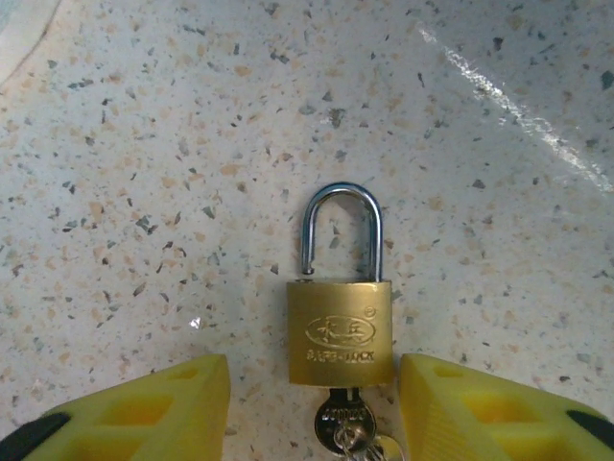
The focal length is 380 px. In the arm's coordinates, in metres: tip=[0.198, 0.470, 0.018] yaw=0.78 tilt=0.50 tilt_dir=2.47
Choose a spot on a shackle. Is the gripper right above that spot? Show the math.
Shackle: pixel (350, 189)
Where the gripper would land: (313, 374)
Gap right in the image: about 0.010 m
Gap up in the image: about 0.046 m
Image right, in the arm's axes = (cos(yaw), sin(yaw)) = (cos(0.78), sin(0.78)) = (0.711, 0.703)
Image up, in the arm's axes = (-sin(yaw), cos(yaw)) = (-0.703, 0.711)
Move = gap right * image right + gap up * image up = 0.010 * (0.711, 0.703) + 0.046 * (-0.703, 0.711) = (-0.025, 0.040) m
Goal = tip + move = (0.198, 0.470) + (-0.025, 0.040) = (0.173, 0.510) m
Distance to move = sqrt((-0.025)^2 + 0.040^2) = 0.047 m
Lined up (within 0.02 m)? 0.047 >= 0.02, so no
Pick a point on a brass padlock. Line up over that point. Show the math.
Brass padlock: pixel (340, 319)
Where the gripper would land: (313, 374)
Gap right in the image: about 0.007 m
Gap up in the image: about 0.014 m
Image right, in the arm's axes = (cos(yaw), sin(yaw)) = (cos(0.78), sin(0.78)) = (0.711, 0.703)
Image up, in the arm's axes = (-sin(yaw), cos(yaw)) = (-0.703, 0.711)
Move = gap right * image right + gap up * image up = 0.007 * (0.711, 0.703) + 0.014 * (-0.703, 0.711) = (-0.005, 0.015) m
Goal = tip + move = (0.198, 0.470) + (-0.005, 0.015) = (0.193, 0.485) m
Distance to move = sqrt((-0.005)^2 + 0.015^2) = 0.016 m
Lined up before moving (within 0.02 m)? 0.016 < 0.02, so yes
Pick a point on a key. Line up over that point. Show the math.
Key: pixel (343, 423)
Where the gripper would land: (313, 374)
Gap right in the image: about 0.007 m
Gap up in the image: about -0.013 m
Image right, in the arm's axes = (cos(yaw), sin(yaw)) = (cos(0.78), sin(0.78)) = (0.711, 0.703)
Image up, in the arm's axes = (-sin(yaw), cos(yaw)) = (-0.703, 0.711)
Move = gap right * image right + gap up * image up = 0.007 * (0.711, 0.703) + (-0.013) * (-0.703, 0.711) = (0.014, -0.004) m
Goal = tip + move = (0.198, 0.470) + (0.014, -0.004) = (0.212, 0.466) m
Distance to move = sqrt(0.014^2 + (-0.004)^2) = 0.015 m
Lined up before moving (within 0.02 m)? 0.015 < 0.02, so yes
